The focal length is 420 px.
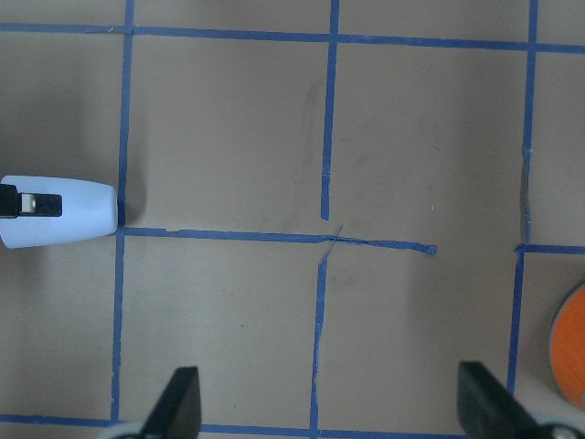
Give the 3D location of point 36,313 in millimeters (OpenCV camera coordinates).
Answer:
(-313, 112, 514)

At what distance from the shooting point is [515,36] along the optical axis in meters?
0.498

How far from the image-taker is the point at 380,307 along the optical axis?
1.678ft

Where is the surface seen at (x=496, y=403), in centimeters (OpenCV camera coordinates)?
(5.7, 5.1, 11.8)

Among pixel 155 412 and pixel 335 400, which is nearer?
pixel 155 412

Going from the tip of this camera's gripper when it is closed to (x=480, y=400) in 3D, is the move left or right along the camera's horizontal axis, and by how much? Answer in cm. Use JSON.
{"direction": "right", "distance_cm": 4.4}

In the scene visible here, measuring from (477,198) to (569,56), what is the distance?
19.9 centimetres

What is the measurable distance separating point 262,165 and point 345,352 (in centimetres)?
24.6

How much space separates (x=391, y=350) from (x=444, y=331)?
0.068m

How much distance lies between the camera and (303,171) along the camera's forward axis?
0.505 meters

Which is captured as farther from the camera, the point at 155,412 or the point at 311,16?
the point at 311,16

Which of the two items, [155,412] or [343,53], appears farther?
[343,53]

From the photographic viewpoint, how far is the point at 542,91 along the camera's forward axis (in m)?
0.500

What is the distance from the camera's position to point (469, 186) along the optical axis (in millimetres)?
505

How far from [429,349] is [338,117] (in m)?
0.300

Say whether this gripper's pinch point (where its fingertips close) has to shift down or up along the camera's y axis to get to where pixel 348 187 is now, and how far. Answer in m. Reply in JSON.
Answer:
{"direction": "up", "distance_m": 0.097}

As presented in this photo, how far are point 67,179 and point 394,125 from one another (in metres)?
0.375

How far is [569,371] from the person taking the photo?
19.17 inches

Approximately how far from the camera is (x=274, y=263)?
51.0 cm

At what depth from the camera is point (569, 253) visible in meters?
0.508

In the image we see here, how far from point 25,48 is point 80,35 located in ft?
0.226

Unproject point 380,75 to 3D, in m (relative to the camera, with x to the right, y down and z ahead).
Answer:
(0.103, -0.172, 0.500)

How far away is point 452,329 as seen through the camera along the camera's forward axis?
512mm

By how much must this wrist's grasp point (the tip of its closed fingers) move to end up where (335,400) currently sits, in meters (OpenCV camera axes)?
(0.039, 0.160, 0.356)

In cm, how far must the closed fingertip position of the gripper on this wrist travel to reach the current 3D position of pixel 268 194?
36.0
